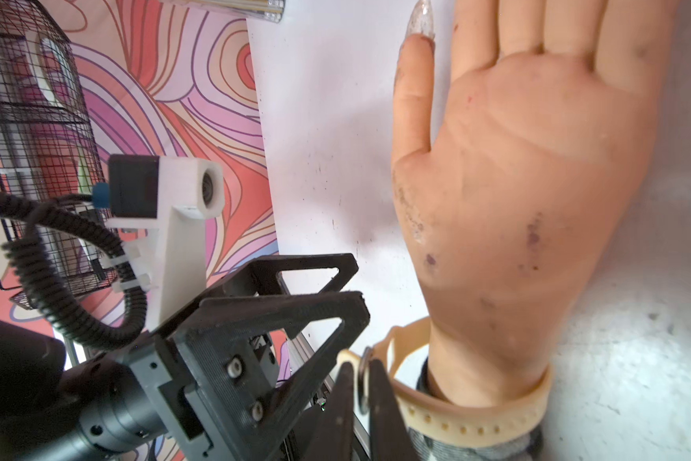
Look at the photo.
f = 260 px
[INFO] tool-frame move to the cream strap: 3.5 centimeters to the right, 1.5 centimeters down and 0.8 centimeters back
